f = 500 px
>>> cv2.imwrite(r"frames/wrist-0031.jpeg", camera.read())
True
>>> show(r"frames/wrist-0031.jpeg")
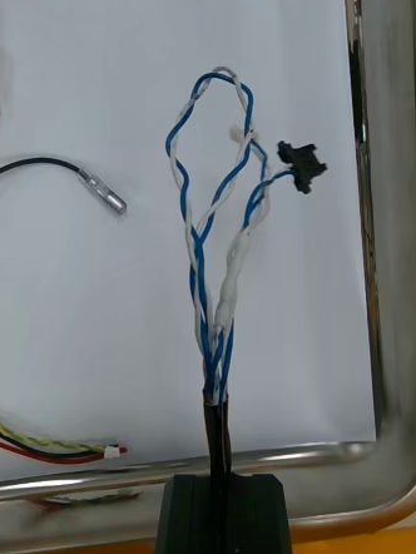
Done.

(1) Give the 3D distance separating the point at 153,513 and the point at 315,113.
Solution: 17.0 cm
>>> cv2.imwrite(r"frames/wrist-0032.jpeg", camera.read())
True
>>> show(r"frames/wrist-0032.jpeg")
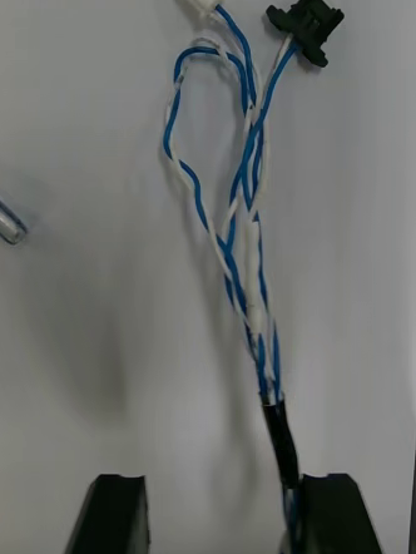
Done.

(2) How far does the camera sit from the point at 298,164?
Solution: 10.5 cm
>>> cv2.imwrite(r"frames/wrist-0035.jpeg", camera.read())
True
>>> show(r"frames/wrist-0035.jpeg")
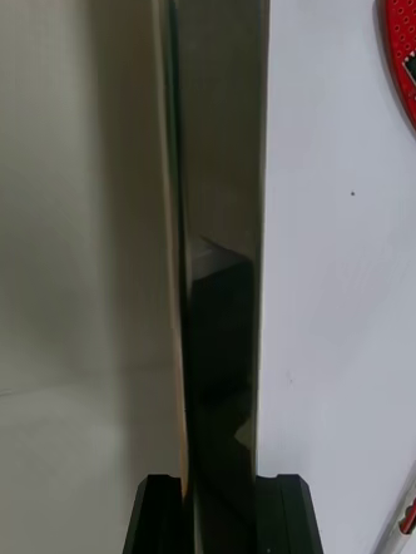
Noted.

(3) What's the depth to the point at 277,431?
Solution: 13.6 cm
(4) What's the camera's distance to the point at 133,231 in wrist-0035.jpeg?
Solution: 9.7 cm
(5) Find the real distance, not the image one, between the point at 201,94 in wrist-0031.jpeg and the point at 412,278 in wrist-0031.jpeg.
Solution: 10.2 cm
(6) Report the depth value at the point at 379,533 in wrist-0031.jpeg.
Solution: 23.4 cm
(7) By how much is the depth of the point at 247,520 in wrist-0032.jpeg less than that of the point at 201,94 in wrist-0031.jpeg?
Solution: 4.1 cm
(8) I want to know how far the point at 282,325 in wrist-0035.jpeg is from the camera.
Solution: 12.0 cm
